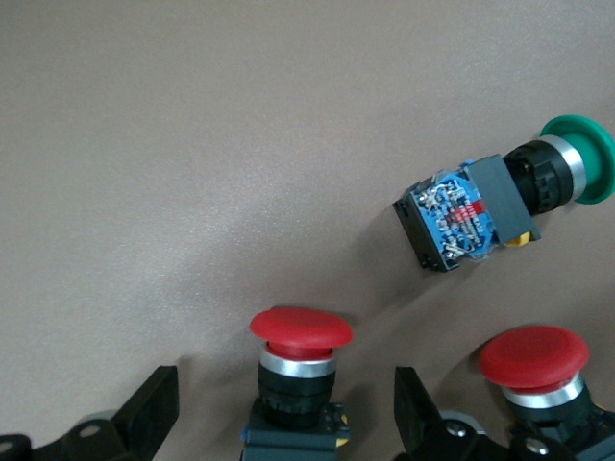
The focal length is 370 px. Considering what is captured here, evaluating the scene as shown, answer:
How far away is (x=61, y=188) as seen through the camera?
0.158 m

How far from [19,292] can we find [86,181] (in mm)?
53

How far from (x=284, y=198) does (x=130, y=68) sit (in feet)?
0.293

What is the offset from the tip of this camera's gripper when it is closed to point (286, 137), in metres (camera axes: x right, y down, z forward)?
(0.000, -0.105, 0.001)

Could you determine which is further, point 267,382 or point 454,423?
point 267,382

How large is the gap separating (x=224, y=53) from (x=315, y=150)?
0.060m

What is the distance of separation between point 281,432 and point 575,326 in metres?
0.139

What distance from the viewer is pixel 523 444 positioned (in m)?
0.097

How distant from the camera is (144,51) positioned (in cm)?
16.4

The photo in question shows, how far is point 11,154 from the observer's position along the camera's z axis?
0.157 meters

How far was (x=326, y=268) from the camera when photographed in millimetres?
162

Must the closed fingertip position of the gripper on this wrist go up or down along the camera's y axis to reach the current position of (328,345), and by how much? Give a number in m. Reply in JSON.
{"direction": "up", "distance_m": 0.022}

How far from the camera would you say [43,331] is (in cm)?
15.3

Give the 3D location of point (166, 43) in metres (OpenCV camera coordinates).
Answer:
(-0.064, -0.085, 0.165)

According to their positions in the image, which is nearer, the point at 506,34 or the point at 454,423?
the point at 454,423

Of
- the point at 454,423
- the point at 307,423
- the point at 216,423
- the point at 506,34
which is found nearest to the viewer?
the point at 454,423

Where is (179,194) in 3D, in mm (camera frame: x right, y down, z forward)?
(-57, -17, 161)

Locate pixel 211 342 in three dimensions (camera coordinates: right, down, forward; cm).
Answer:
(-4.2, 4.5, 15.7)

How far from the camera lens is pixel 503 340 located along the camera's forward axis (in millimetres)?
160

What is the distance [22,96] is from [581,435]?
0.873 feet

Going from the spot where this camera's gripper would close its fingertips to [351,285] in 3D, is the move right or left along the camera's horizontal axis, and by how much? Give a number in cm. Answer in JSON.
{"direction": "right", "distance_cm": 2.8}

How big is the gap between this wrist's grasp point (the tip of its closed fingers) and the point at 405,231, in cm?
8.2

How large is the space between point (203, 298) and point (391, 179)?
0.097 m

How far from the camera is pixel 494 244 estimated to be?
14.0cm

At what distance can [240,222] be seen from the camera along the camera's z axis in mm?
161

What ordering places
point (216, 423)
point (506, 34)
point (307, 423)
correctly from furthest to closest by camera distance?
point (506, 34), point (216, 423), point (307, 423)
